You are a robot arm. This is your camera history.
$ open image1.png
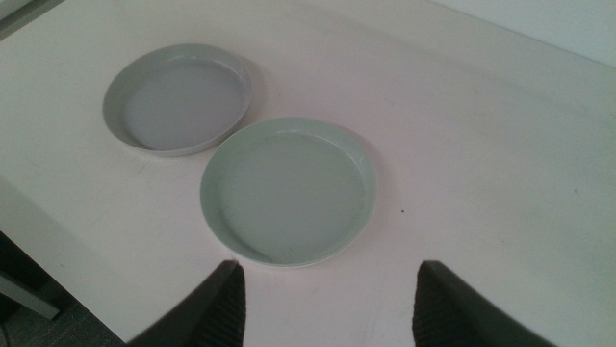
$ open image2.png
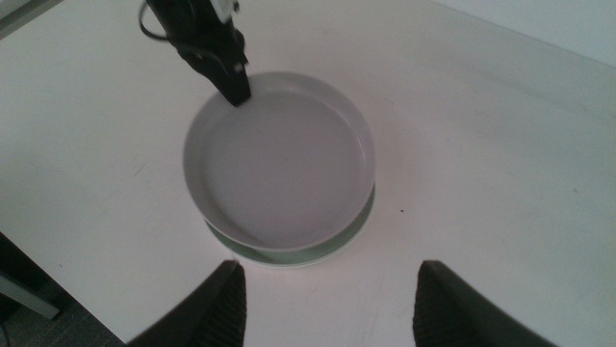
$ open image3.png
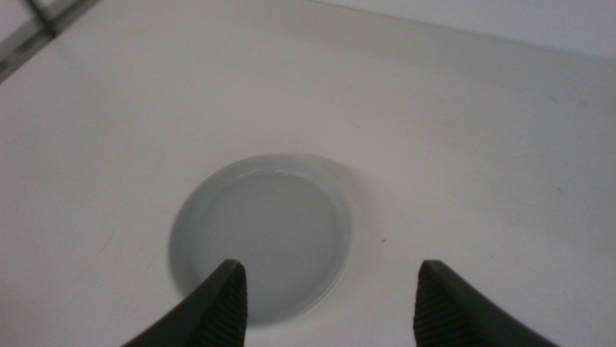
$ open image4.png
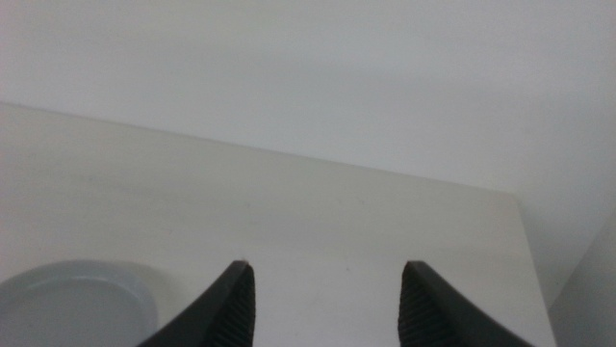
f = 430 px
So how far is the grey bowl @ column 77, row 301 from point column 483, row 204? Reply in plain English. Roughly 53.6 centimeters.
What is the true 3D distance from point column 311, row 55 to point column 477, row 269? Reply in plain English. Estimated: 34.9 centimeters.
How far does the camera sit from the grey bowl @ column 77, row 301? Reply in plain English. 45.2 centimeters or so.
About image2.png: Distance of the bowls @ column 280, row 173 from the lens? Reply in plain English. 46.8 centimeters.
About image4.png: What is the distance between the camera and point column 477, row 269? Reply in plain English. About 53.1 centimeters from the camera.
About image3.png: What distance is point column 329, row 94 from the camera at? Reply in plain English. Depth: 54.2 centimeters.
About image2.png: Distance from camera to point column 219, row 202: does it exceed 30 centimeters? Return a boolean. true
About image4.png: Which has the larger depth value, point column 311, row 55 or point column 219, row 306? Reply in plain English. It's point column 311, row 55.
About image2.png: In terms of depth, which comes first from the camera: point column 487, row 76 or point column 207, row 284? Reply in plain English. Point column 207, row 284 is in front.
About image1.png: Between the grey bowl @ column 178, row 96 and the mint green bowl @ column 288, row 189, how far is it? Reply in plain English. Somewhere around 20.7 centimeters.
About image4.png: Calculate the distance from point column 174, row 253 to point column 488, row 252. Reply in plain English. The distance is about 39.0 centimeters.
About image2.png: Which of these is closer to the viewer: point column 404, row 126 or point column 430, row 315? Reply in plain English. Should be point column 430, row 315.
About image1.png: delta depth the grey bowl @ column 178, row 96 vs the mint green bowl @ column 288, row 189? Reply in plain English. By about 9.4 centimeters.
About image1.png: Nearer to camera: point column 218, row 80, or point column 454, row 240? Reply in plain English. Point column 454, row 240, I think.
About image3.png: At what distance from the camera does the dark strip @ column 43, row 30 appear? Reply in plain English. About 73.0 centimeters from the camera.
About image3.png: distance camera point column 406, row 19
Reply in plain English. Somewhere near 60.1 centimeters.
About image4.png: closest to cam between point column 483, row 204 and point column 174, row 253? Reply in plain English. I'd say point column 174, row 253.
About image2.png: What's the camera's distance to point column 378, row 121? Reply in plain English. Around 51.4 centimeters.
